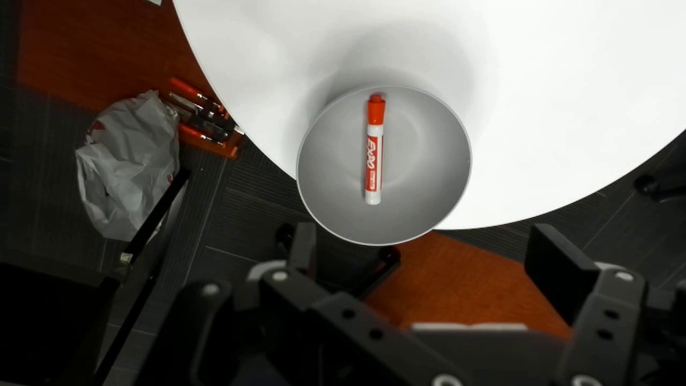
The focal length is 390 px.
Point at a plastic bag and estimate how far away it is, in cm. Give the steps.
Location: (129, 166)
Edges: (89, 217), (164, 104)
Span in the image = √((164 − 89)² + (217 − 104)²) = 136 px
Physical span ≈ 34.2 cm
Distance = focal length × physical span ÷ span in the image = 390 × 34.2 ÷ 136 = 98.1 cm
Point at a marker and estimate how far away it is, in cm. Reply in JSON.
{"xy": [374, 155], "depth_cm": 41.2}
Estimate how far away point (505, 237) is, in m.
1.586
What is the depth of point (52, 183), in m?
1.212
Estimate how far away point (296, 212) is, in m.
1.420
